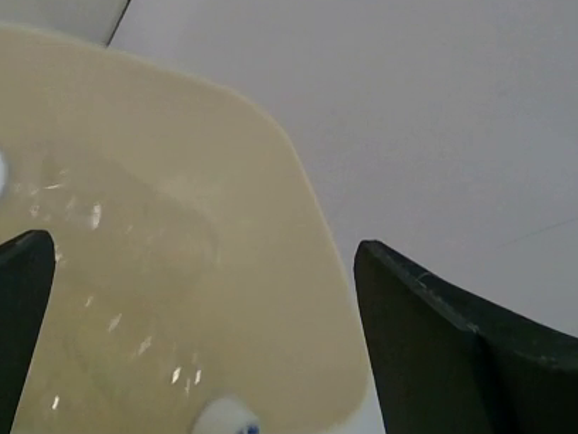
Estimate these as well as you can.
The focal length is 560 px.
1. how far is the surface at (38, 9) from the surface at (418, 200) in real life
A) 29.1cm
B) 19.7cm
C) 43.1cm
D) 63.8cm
C) 43.1cm
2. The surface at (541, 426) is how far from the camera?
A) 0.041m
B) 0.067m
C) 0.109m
B) 0.067m
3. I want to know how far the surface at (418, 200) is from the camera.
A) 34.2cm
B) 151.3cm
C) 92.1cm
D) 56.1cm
D) 56.1cm
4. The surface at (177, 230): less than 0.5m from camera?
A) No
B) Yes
B) Yes
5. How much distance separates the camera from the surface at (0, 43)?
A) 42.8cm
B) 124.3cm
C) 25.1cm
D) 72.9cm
C) 25.1cm
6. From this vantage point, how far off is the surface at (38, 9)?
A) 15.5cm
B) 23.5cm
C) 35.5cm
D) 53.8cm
D) 53.8cm
